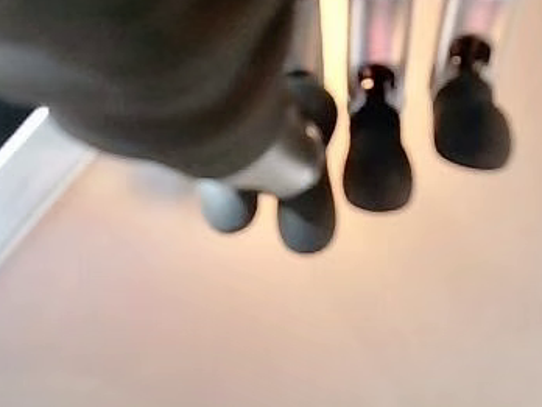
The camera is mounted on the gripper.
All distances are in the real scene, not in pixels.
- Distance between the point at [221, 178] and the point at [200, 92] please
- 27 mm
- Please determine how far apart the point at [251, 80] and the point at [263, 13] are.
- 10 mm
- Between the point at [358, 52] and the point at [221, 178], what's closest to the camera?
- the point at [221, 178]
